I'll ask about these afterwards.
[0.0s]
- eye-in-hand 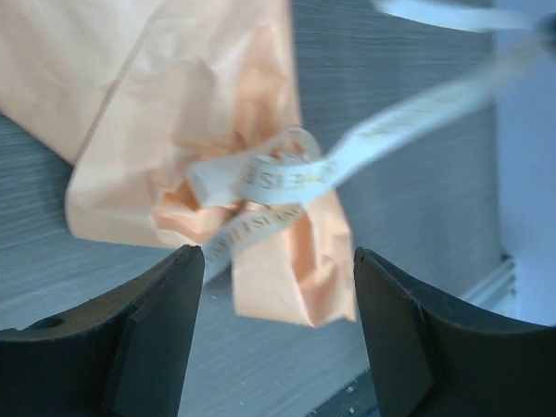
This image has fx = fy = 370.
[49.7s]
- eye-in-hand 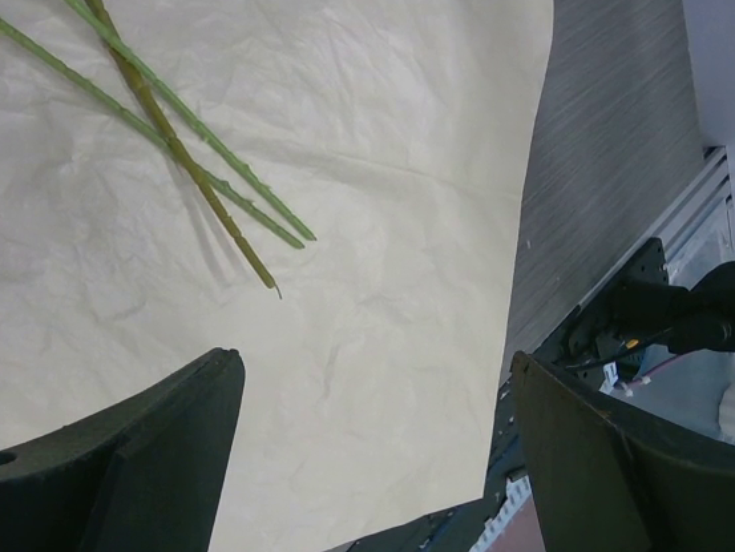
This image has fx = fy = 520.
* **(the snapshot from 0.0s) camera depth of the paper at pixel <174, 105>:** 23.5 cm
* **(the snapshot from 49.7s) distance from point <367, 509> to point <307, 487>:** 5.8 cm
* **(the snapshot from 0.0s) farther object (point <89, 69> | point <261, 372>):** Point <261, 372>
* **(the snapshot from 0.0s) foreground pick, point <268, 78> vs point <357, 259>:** Point <357, 259>
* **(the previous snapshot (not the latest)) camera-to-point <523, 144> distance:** 65.1 cm
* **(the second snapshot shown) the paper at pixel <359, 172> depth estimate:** 35.1 cm
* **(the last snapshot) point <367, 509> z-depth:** 37.7 cm
